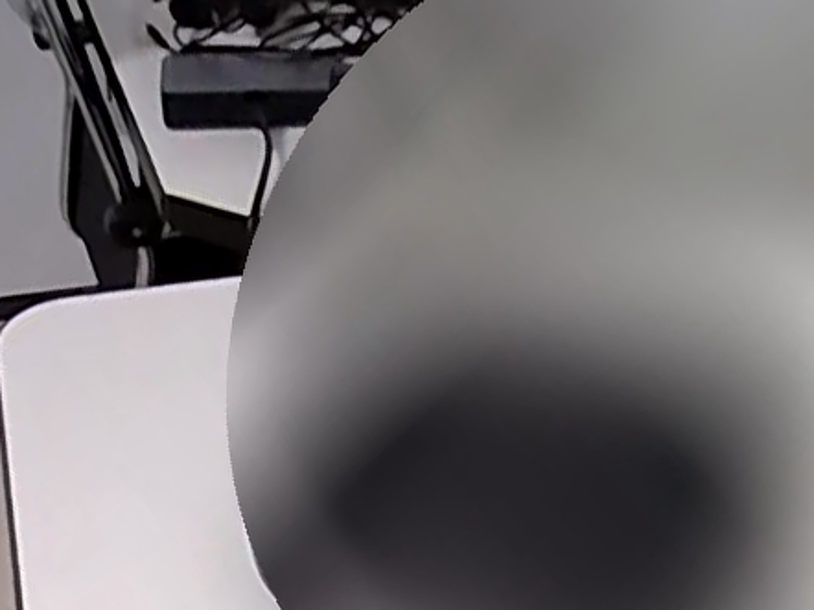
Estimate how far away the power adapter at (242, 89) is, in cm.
80.1
